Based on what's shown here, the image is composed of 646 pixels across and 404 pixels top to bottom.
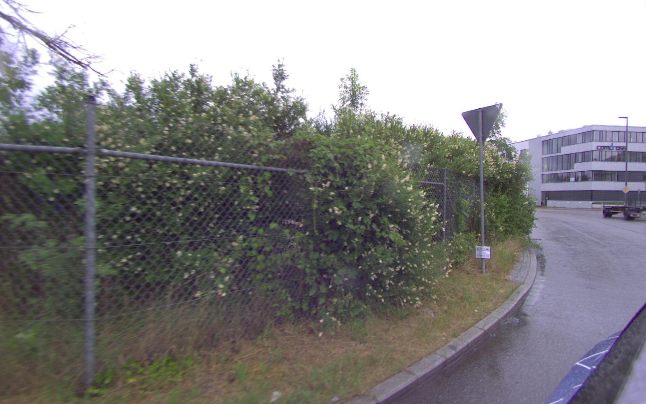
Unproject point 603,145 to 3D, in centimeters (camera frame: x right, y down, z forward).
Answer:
(5146, -919, 6033)

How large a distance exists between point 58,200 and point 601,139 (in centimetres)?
7874

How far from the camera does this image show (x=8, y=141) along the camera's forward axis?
256 centimetres

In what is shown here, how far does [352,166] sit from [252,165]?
1349mm

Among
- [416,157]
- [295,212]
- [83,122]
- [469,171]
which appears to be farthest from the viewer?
[469,171]

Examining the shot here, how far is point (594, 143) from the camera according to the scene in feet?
198

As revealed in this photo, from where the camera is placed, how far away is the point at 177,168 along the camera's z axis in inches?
136

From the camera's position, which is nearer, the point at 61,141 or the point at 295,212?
the point at 61,141

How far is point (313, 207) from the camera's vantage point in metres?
3.50

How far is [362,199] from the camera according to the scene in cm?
385

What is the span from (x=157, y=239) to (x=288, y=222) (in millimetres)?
1624

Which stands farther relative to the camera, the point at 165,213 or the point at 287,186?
the point at 287,186

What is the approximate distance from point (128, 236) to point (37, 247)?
845 mm

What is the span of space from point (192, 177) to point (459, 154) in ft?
19.9

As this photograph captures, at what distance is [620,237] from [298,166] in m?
16.2

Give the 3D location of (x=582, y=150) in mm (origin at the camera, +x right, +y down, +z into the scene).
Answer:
(50070, -8675, 63298)

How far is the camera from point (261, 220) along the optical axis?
4215mm

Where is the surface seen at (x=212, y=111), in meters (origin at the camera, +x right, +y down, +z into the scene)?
(-1.17, -0.92, 3.69)

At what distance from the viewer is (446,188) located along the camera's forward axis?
6709mm

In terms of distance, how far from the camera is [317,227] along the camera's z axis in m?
4.19

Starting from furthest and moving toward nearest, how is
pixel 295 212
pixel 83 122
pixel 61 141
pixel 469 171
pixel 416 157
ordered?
pixel 469 171 → pixel 416 157 → pixel 295 212 → pixel 83 122 → pixel 61 141

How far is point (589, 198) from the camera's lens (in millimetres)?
61454
